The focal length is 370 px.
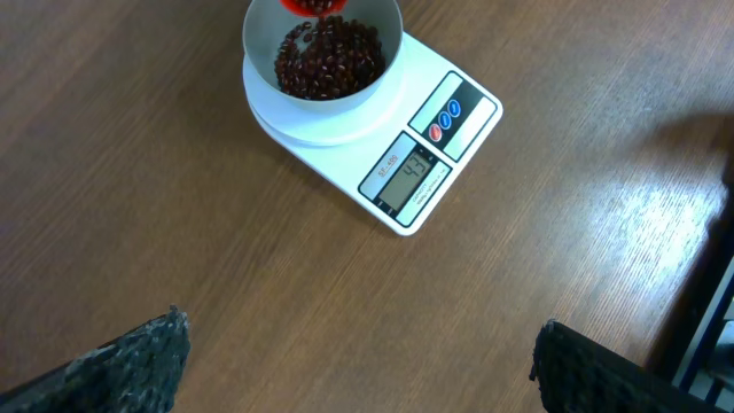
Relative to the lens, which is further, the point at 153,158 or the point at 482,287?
the point at 153,158

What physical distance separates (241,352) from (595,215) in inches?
13.13

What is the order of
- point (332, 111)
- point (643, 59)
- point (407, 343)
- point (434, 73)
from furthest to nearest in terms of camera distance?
point (643, 59), point (434, 73), point (407, 343), point (332, 111)

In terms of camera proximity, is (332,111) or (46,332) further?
(46,332)

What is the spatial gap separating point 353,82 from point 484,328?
0.768ft

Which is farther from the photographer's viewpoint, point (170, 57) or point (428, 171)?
point (170, 57)

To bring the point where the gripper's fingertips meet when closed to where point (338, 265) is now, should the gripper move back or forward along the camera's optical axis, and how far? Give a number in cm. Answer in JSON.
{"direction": "forward", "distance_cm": 23.3}

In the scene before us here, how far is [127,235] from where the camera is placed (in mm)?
338

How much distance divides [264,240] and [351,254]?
7.9 cm

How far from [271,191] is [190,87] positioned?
137 mm

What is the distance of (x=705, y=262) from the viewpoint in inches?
12.64

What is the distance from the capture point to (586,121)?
1.145ft

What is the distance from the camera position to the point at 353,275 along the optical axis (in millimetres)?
326

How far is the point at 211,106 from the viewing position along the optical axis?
0.362 metres

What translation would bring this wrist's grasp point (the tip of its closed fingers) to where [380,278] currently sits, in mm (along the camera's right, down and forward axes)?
(12, 28, 230)

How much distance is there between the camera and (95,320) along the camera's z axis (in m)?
0.324

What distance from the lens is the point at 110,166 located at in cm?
35.2

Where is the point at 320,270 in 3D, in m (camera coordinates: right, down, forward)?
(-0.041, 0.055, 0.328)

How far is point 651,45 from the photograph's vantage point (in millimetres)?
363

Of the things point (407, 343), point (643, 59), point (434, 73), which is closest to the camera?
point (407, 343)

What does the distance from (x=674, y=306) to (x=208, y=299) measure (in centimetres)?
40.2

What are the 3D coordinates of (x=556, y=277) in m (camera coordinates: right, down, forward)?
(0.164, 0.060, 0.322)

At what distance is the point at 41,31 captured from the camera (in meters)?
0.385

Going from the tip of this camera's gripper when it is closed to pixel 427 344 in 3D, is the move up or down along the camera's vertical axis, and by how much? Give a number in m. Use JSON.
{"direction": "down", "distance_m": 0.082}

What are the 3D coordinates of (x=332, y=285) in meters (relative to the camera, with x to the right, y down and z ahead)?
(-0.031, 0.067, 0.325)

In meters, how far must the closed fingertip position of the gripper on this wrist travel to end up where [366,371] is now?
0.238

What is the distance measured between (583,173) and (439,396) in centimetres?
23.5
